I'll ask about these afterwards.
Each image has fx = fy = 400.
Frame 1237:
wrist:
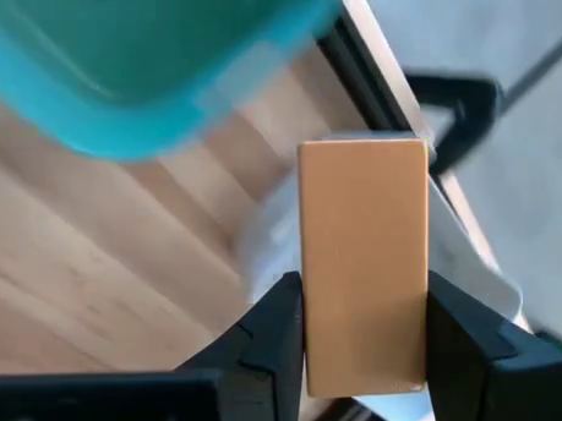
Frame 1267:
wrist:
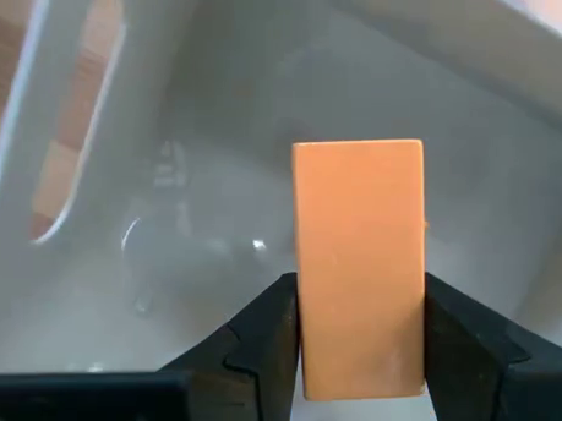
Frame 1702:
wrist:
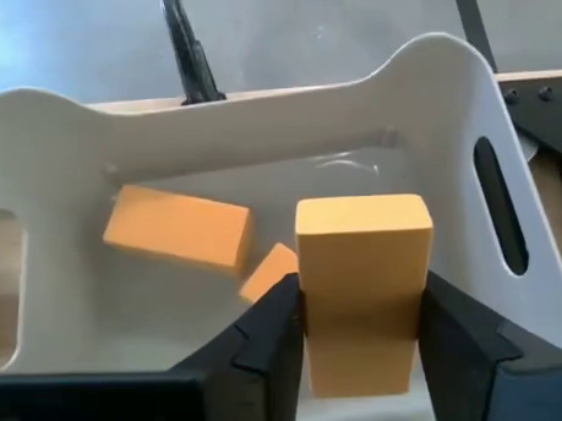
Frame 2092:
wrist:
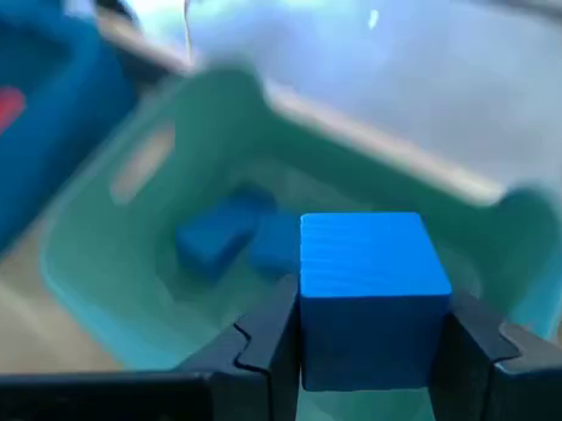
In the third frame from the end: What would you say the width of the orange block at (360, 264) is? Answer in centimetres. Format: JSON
{"value_cm": 2.8}
